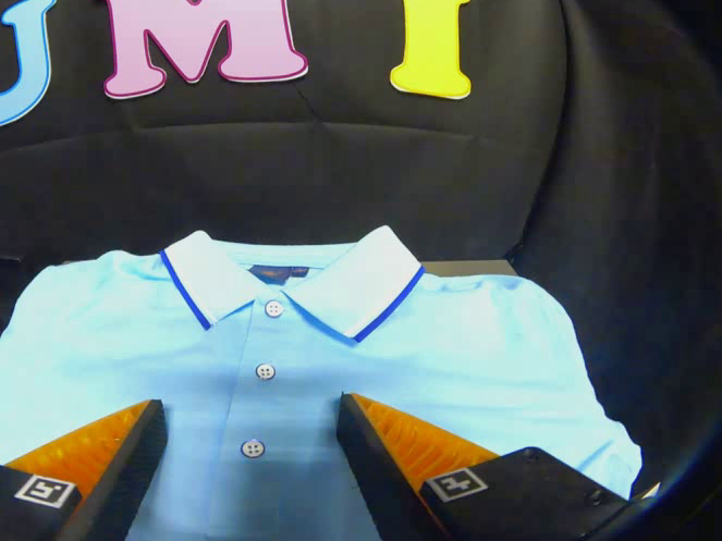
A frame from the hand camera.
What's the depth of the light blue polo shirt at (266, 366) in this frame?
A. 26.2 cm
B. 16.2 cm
B

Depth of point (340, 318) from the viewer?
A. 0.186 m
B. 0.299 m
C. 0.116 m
A

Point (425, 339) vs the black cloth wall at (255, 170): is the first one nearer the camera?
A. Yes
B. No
A

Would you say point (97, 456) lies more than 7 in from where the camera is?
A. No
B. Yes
A

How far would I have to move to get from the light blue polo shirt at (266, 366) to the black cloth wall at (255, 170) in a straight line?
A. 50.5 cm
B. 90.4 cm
A

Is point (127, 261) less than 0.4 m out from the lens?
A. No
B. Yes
B

